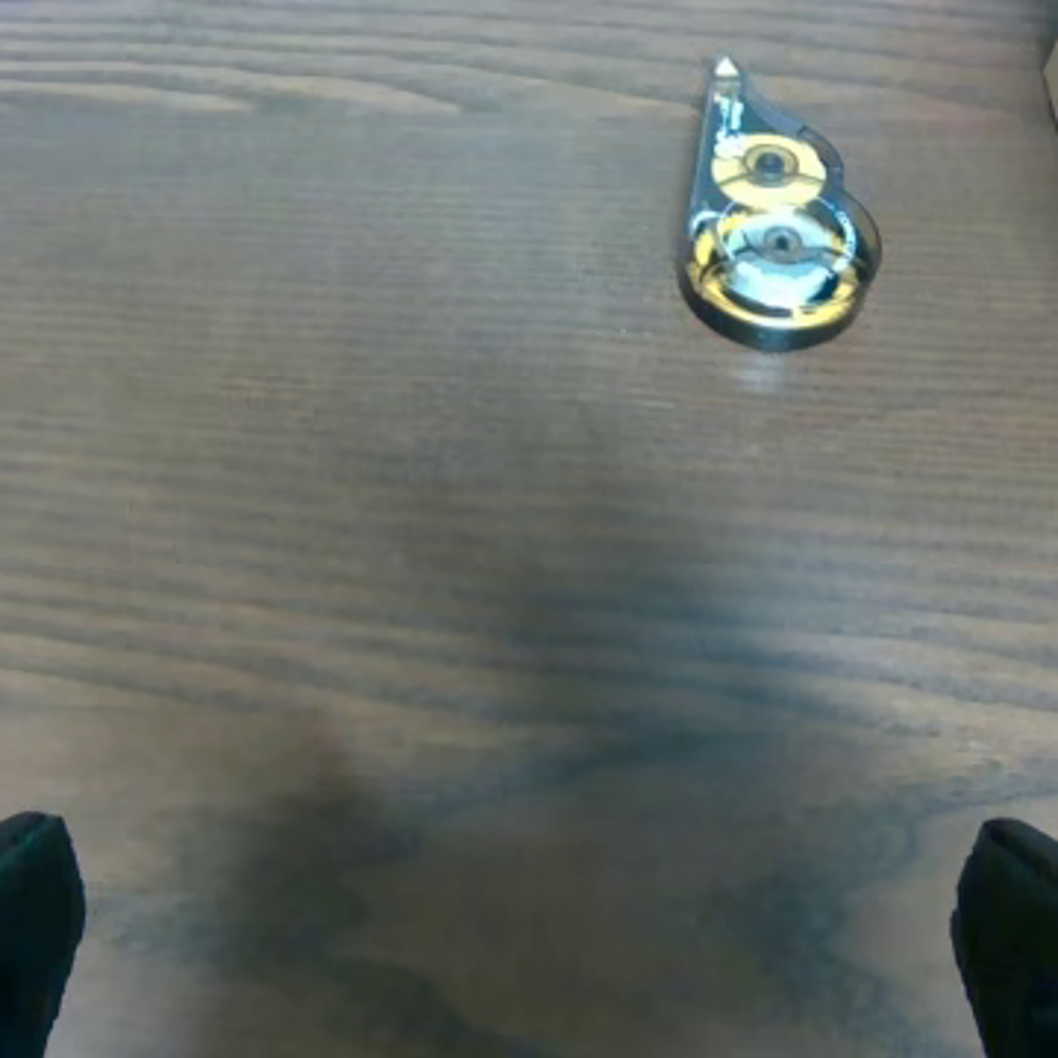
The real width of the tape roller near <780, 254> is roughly 2 inches.
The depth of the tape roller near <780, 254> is 9 inches.
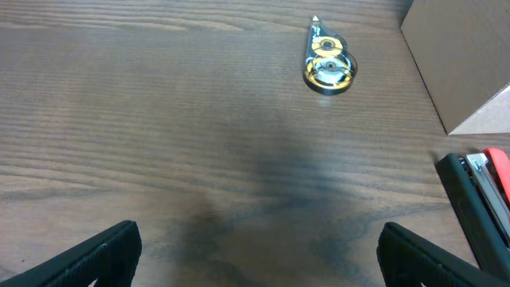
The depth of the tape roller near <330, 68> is 9 inches.
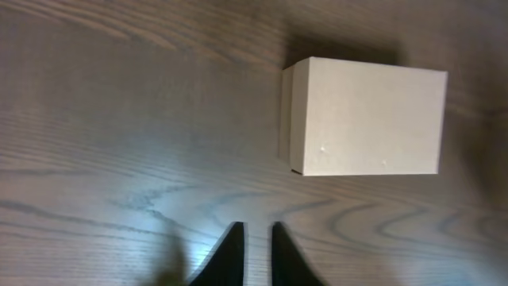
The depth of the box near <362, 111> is 12 inches.
